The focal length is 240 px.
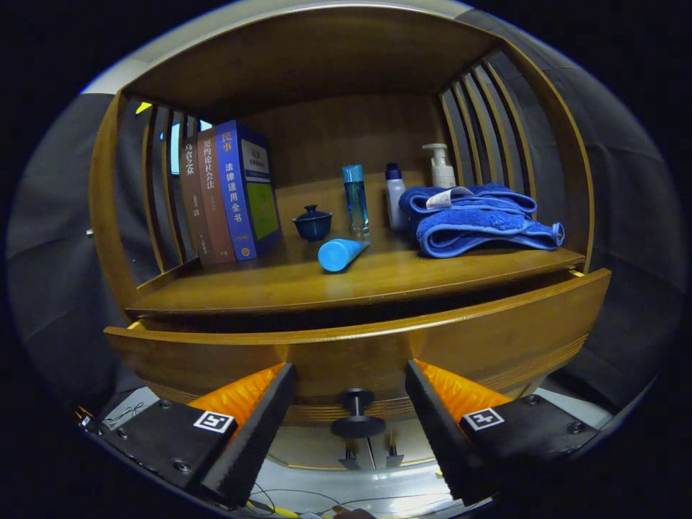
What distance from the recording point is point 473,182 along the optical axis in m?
0.410

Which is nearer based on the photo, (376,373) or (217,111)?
(376,373)

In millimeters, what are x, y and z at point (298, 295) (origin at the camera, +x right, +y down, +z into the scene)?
(-39, 33, 189)

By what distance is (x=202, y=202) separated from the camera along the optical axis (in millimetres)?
329

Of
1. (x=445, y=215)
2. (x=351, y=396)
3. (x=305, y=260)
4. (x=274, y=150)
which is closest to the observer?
(x=351, y=396)

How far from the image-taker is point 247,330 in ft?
0.578

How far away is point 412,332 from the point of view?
0.120 metres

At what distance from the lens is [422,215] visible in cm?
24.4

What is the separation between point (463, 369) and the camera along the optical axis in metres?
0.127

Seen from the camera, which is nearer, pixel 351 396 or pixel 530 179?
pixel 351 396

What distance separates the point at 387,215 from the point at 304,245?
0.209m

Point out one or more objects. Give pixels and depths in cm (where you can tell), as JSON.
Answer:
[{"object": "drawer knob", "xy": [357, 414]}, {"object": "bench", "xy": [352, 278], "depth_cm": 21.2}]

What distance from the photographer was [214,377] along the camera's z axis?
129 mm

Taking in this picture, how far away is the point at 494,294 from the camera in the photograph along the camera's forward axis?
0.543ft

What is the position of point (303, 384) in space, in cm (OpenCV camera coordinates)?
(-2.8, 9.1, 12.9)

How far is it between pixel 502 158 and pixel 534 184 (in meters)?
0.083

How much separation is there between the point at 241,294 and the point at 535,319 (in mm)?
246

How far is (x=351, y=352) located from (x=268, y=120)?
56.6 cm
